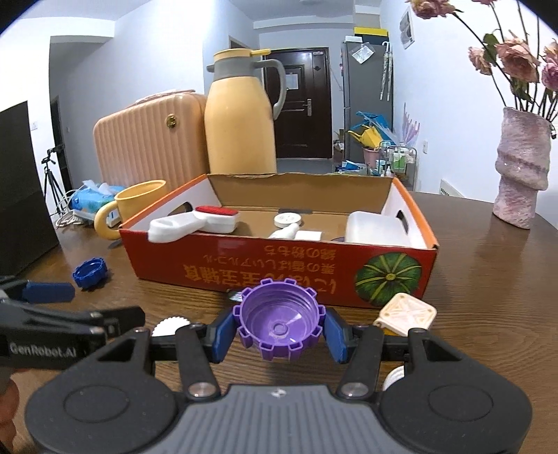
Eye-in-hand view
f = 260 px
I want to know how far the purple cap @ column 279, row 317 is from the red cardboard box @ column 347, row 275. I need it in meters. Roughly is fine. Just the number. 0.09
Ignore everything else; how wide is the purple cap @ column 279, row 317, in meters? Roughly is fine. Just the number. 0.05
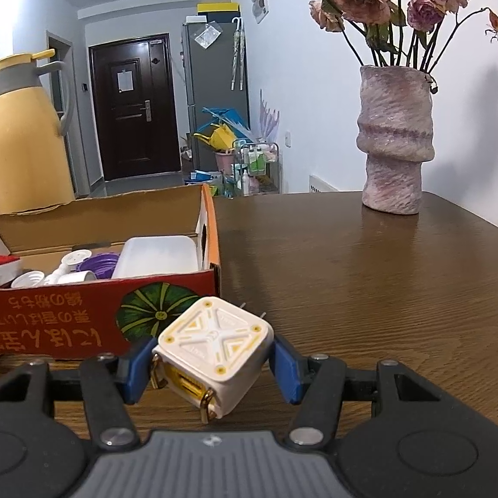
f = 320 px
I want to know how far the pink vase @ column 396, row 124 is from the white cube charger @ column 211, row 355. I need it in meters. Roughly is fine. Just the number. 0.45
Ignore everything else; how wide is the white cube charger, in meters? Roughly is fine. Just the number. 0.04
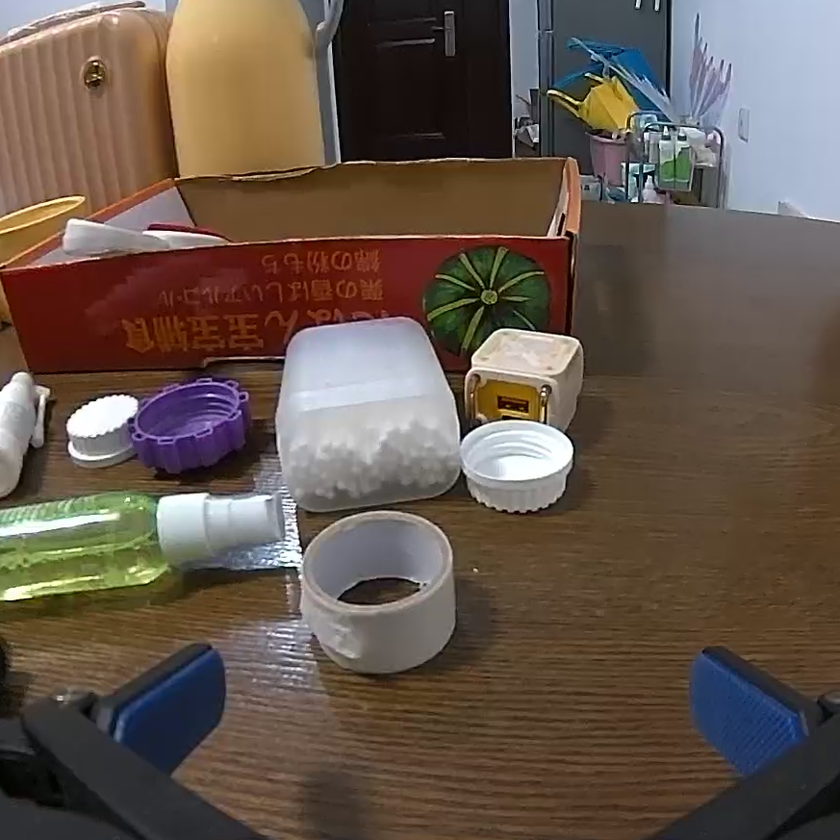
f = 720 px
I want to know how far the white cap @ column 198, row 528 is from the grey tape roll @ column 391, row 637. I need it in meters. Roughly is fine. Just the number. 0.08
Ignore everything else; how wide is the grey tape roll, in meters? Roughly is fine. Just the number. 0.04
